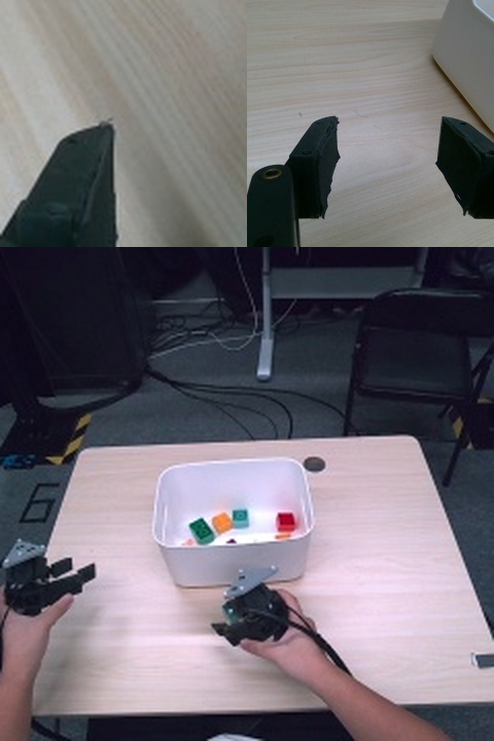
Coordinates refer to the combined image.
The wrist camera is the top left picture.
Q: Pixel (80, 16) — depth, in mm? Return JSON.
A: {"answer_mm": 174}
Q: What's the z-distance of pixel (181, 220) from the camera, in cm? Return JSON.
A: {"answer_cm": 13.5}
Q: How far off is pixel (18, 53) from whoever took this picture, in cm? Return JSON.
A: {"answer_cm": 17.1}
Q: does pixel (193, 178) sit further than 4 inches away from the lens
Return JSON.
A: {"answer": true}
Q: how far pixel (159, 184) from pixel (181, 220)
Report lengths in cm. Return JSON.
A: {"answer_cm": 1.2}
